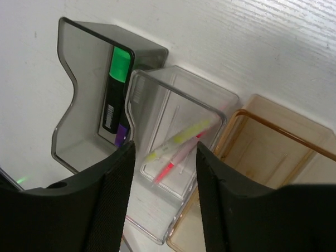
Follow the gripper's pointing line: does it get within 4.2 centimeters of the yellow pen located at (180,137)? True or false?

false

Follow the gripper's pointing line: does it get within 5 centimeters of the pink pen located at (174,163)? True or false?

false

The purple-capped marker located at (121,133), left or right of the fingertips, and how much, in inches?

That's 2.2 inches left.

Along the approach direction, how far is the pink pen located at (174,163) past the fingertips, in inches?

Still 1.7 inches.

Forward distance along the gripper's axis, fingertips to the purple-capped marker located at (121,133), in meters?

It's 0.068 meters.

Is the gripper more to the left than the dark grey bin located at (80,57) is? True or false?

false

